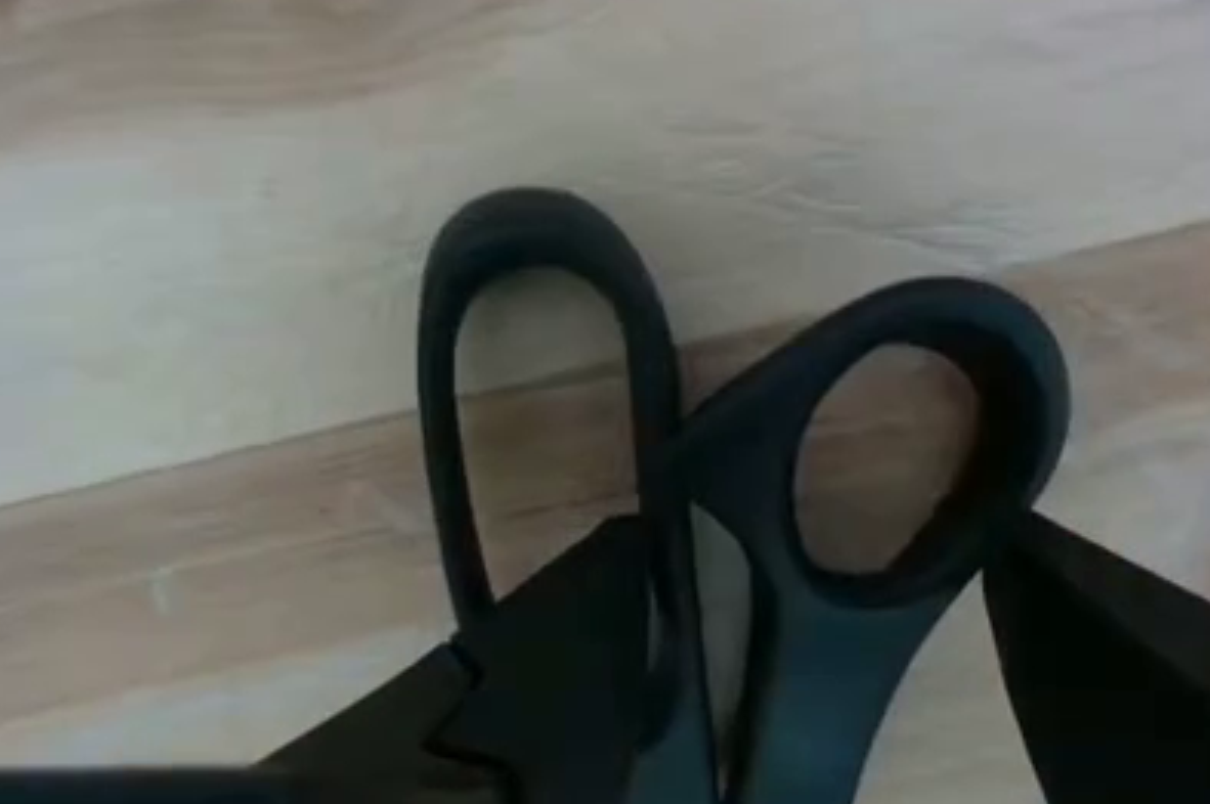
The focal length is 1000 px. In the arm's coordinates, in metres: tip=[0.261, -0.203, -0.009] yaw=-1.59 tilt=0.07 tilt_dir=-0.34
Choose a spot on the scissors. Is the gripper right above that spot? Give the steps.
Scissors: pixel (729, 464)
Spot straight below the gripper: (812, 542)
Offset right in the image ≈ -0.009 m
Offset up in the image ≈ 0.012 m
Image right, in the arm's axes = (cos(yaw), sin(yaw)) = (cos(-1.59), sin(-1.59)) = (-0.019, -1.000)
Image up, in the arm's axes = (-sin(yaw), cos(yaw)) = (1.000, -0.019)
Move = offset right × image right + offset up × image up = -0.009 × (-0.019, -1.000) + 0.012 × (1.000, -0.019) = (0.012, 0.009) m
New position = tip + move = (0.261, -0.203) + (0.012, 0.009) = (0.273, -0.194) m
Length of the move = √(0.012² + 0.009²) = 0.015 m
Lined up (within 0.02 m)? 0.015 < 0.02, so yes
